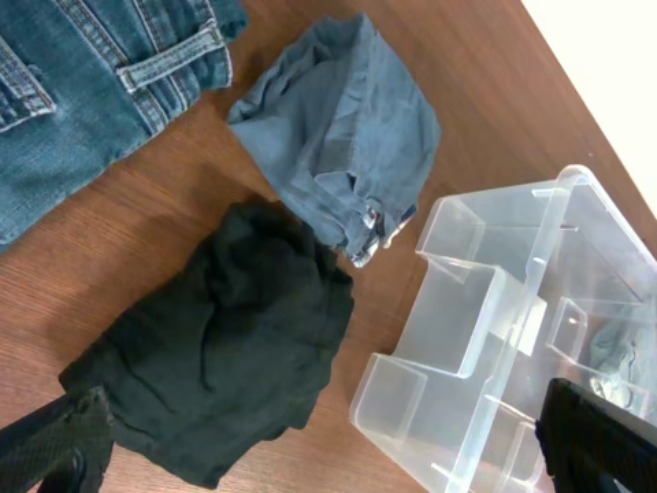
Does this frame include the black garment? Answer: Yes.
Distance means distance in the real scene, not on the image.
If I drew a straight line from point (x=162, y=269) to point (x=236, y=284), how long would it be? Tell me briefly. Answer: ~5.6 centimeters
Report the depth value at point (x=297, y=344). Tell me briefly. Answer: Approximately 28.5 centimeters.
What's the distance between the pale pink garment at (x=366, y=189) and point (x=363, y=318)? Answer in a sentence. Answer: I don't see the pale pink garment anywhere in the frame.
